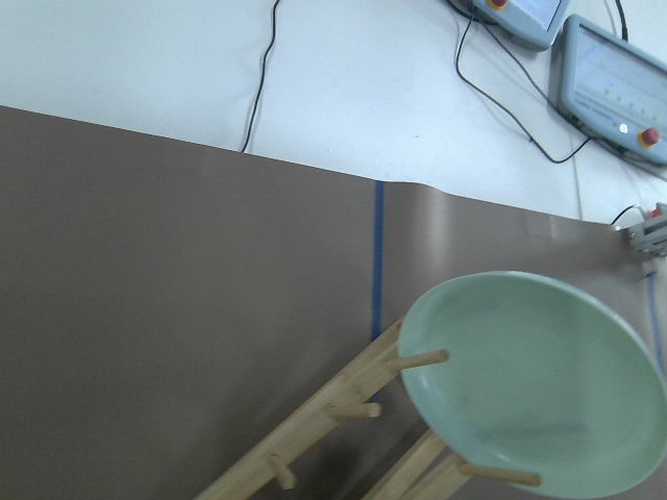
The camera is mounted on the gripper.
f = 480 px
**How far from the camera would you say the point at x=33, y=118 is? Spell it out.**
Eighteen inches

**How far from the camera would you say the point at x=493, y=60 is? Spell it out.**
Thirty-three inches

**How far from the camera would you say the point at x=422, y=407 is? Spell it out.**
Sixteen inches

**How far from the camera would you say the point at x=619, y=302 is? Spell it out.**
Twenty-four inches

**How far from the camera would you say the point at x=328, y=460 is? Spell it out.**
Seventeen inches

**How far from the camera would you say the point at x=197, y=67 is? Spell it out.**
Twenty-four inches

